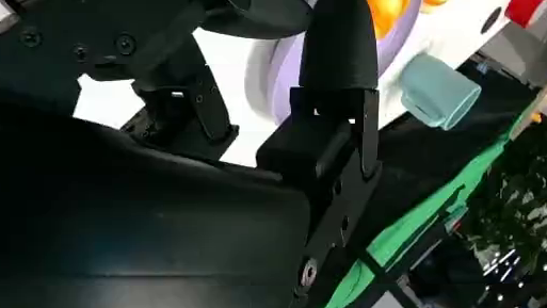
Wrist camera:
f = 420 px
need width of the teal mug located at (438, 95)
(Unit: cm) Format: JSON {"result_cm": 8.2}
Tell me the distance between the lilac plate located at (285, 66) and the teal mug located at (438, 95). (Unit: cm) Format: JSON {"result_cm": 29.2}
